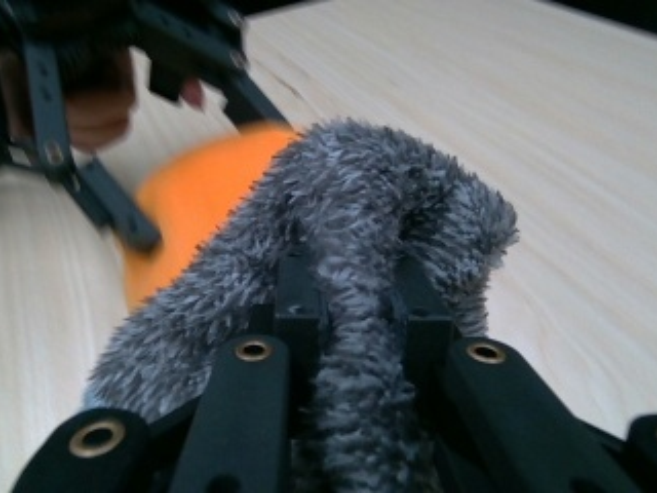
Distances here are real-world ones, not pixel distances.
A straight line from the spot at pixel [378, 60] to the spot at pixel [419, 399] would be 41 centimetres long.
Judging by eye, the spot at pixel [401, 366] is 8 centimetres from the camera.
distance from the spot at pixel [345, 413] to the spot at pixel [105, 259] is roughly 23 centimetres
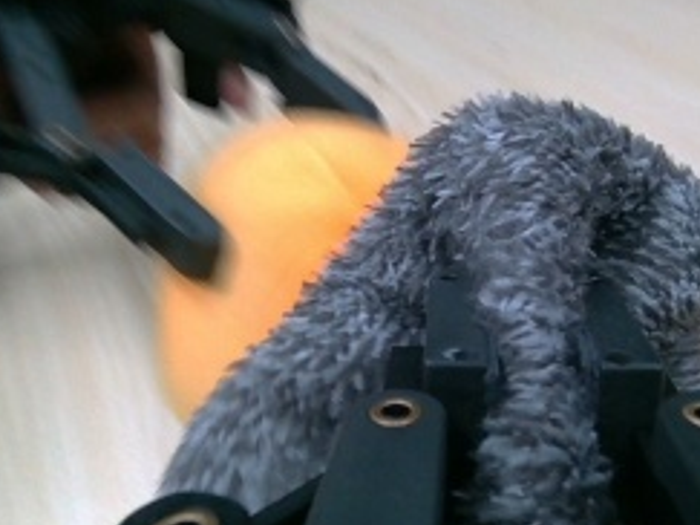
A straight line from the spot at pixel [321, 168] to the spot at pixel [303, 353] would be 8 centimetres long.
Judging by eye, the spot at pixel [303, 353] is 9 centimetres from the camera.
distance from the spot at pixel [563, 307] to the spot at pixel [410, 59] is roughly 38 centimetres
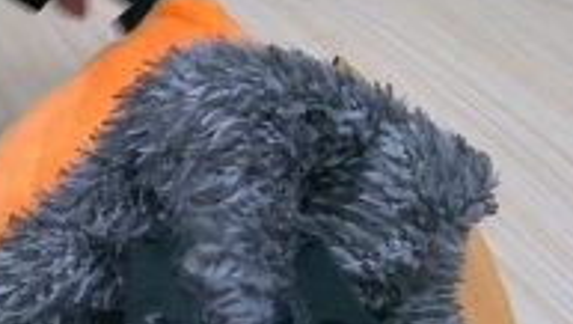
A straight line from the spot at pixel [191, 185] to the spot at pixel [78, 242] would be 2 centimetres long.
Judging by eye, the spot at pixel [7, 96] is 30 centimetres from the camera.
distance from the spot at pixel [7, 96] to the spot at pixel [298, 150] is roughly 25 centimetres
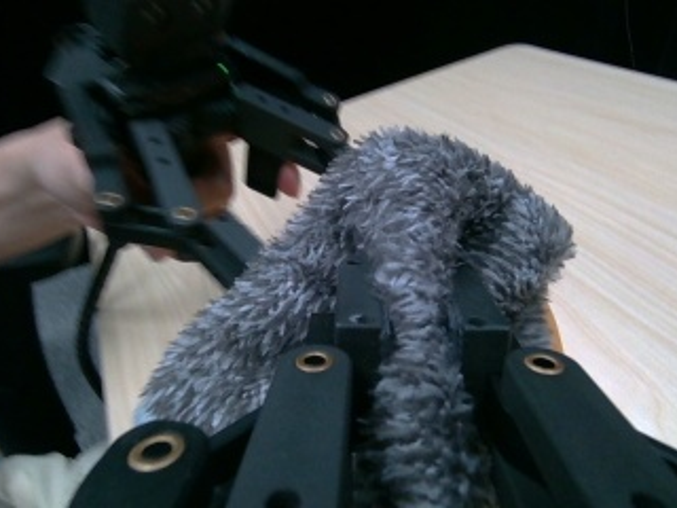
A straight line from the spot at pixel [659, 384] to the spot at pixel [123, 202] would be 25 centimetres long.
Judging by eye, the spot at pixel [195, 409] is 8 centimetres from the camera.
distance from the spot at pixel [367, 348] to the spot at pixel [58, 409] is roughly 49 centimetres
